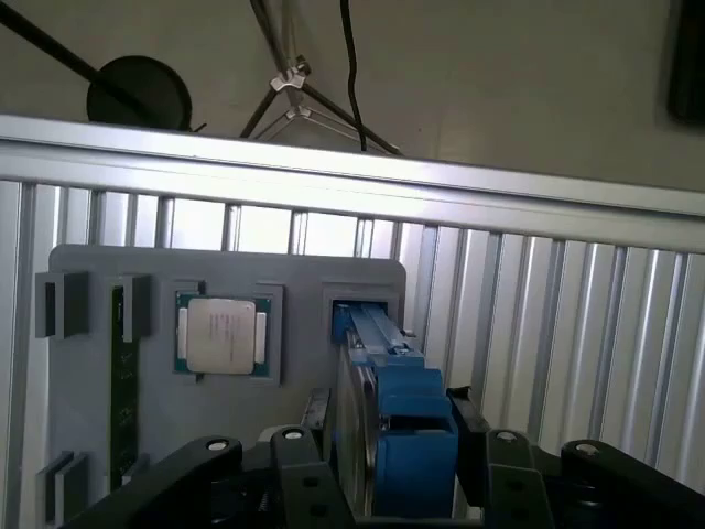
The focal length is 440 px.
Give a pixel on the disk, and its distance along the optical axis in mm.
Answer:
(391, 376), 130 mm

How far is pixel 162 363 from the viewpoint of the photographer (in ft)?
0.819

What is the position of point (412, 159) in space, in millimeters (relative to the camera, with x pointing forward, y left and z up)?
(262, -36, 67)

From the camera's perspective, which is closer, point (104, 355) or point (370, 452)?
point (370, 452)

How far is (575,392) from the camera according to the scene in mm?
273

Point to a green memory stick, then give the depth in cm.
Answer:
[122,386], 24.1 cm

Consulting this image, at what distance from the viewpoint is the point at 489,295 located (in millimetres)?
269

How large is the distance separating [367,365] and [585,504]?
0.234ft

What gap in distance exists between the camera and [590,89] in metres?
1.067

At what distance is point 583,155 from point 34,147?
1135mm

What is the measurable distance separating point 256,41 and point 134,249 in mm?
943

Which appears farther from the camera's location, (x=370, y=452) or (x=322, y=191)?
(x=322, y=191)

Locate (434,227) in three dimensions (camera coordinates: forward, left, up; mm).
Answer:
(266, -50, 26)

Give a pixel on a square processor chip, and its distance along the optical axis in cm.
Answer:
[221, 334], 24.1 cm

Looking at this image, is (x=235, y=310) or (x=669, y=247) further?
(x=669, y=247)

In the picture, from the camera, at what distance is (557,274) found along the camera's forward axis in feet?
0.888

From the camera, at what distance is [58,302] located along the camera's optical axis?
0.227 metres

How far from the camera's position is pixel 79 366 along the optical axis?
249mm

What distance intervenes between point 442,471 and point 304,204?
180 mm

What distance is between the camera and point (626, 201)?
27.0 cm
